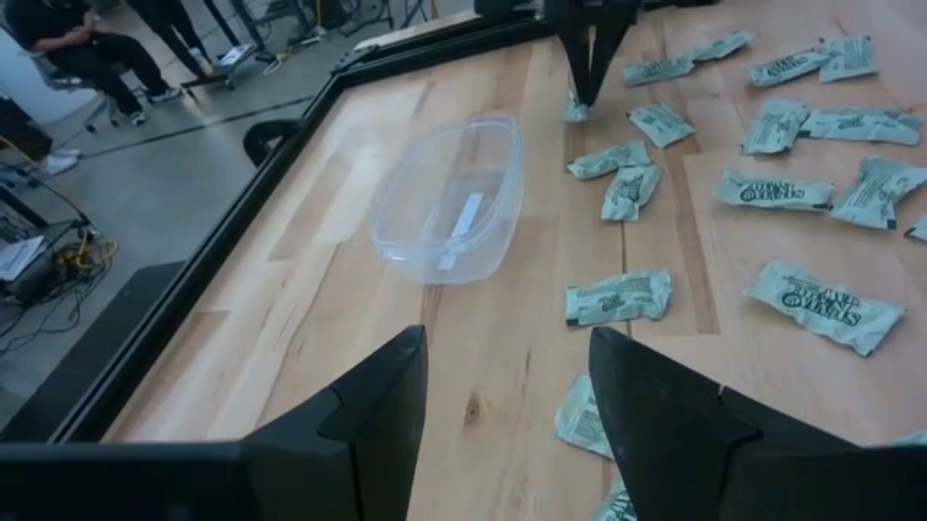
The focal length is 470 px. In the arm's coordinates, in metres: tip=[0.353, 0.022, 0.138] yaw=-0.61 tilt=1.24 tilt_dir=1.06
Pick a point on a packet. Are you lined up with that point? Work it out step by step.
Packet: pixel (855, 319)
Where the gripper would land if lowered vertically: below the picture
Offset right in the picture ≈ 0.143 m
Offset up in the picture ≈ 0.079 m
Picture right, in the arm's axes = (cos(yaw), sin(yaw)) = (cos(-0.61), sin(-0.61)) = (0.820, -0.573)
Picture up, in the arm's axes = (-sin(yaw), cos(yaw)) = (0.573, 0.820)
Move = offset right × picture right + offset up × picture up = 0.143 × (0.820, -0.573) + 0.079 × (0.573, 0.820) = (0.163, -0.017) m
Target = tip + move = (0.353, 0.022) + (0.163, -0.017) = (0.516, 0.005) m
Length of the move = √(0.163² + (-0.017)²) = 0.164 m
Lined up (within 0.02 m)? 0.164 ≥ 0.02, so no
